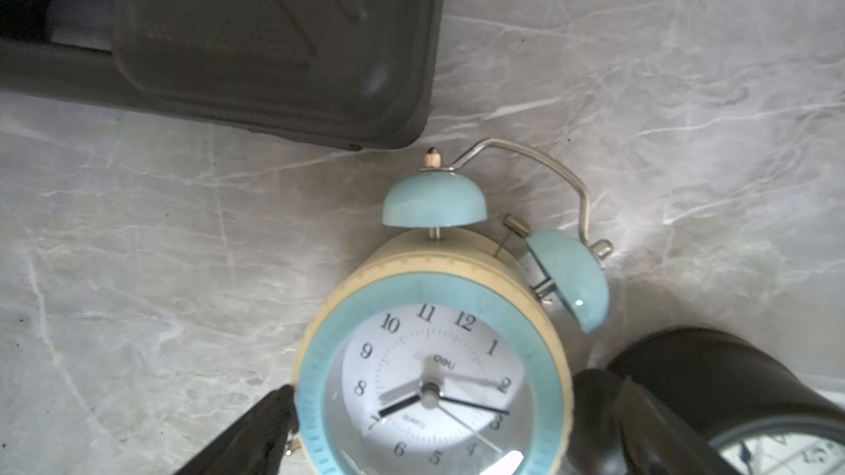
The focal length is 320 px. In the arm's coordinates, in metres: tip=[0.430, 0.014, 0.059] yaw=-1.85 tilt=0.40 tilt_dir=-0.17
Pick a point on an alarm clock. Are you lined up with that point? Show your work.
Alarm clock: pixel (432, 377)
Going straight down, the gripper lands at: (450, 396)
Gap right in the image ≈ -0.007 m
Gap up in the image ≈ 0.005 m
Image right, in the arm's axes = (cos(yaw), sin(yaw)) = (cos(-1.85), sin(-1.85)) = (-0.276, -0.961)
Image up, in the arm's axes = (-sin(yaw), cos(yaw)) = (0.961, -0.276)
Move = gap right · image right + gap up · image up = -0.007 · (-0.276, -0.961) + 0.005 · (0.961, -0.276) = (0.007, 0.005) m
New position = tip + move = (0.430, 0.014) + (0.007, 0.005) = (0.437, 0.019) m
Length of the move = √(0.007² + 0.005²) = 0.009 m
Lined up (within 0.02 m)? 0.009 < 0.02, so yes
